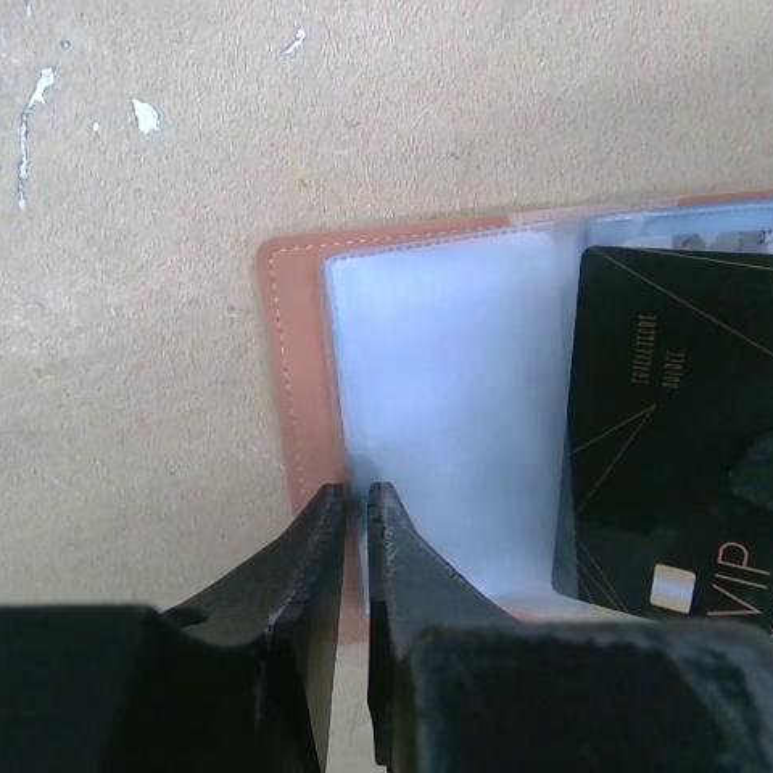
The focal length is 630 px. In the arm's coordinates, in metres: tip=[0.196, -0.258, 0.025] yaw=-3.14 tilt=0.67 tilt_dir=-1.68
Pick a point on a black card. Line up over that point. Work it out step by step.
Black card: at (690, 403)
Spot straight below the gripper: (354, 483)
Offset right in the picture ≈ 0.070 m
Offset up in the picture ≈ 0.025 m
Picture right, in the arm's axes = (cos(yaw), sin(yaw)) = (cos(-3.14), sin(-3.14)) = (-1.000, -0.002)
Picture up, in the arm's axes = (-sin(yaw), cos(yaw)) = (0.002, -1.000)
Move = offset right × picture right + offset up × picture up = 0.070 × (-1.000, -0.002) + 0.025 × (0.002, -1.000) = (-0.070, -0.025) m
New position = tip + move = (0.196, -0.258) + (-0.070, -0.025) = (0.126, -0.283) m
Distance to move = √((-0.070)² + (-0.025)²) = 0.074 m
Lined up already (within 0.02 m)? 0.074 ≥ 0.02, so no
